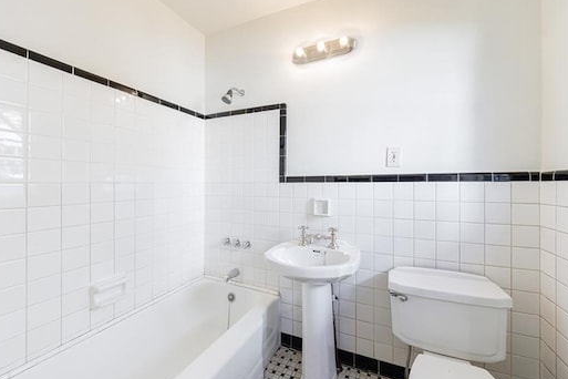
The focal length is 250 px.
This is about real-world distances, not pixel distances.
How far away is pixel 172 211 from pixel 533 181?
214 cm

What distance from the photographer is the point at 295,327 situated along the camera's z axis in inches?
72.4

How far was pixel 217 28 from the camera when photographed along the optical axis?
2.01m

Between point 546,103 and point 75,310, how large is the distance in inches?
101

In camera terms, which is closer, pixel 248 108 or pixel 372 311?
pixel 372 311

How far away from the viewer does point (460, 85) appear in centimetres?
143

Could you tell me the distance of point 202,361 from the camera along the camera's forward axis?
1.16 meters

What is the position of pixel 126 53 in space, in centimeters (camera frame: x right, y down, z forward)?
(-99, -85, 150)

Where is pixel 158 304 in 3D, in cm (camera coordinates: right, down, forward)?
(-86, 77, 168)

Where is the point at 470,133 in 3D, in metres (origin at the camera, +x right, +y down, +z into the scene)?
(1.00, -0.31, 1.42)

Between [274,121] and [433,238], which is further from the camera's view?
[274,121]

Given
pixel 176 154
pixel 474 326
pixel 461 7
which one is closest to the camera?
pixel 474 326

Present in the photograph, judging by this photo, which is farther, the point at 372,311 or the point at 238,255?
the point at 238,255

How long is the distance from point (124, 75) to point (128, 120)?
27 centimetres

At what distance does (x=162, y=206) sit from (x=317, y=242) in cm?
111

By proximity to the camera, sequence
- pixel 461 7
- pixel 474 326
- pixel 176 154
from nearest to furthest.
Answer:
pixel 474 326 < pixel 461 7 < pixel 176 154

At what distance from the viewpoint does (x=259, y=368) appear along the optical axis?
4.93 ft

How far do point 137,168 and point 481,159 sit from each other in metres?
2.00

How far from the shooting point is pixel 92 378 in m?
1.27

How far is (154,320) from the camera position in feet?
5.34

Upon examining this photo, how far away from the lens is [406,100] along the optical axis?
5.02 ft

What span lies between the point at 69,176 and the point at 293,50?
160 cm

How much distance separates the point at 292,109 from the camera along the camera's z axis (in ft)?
5.94
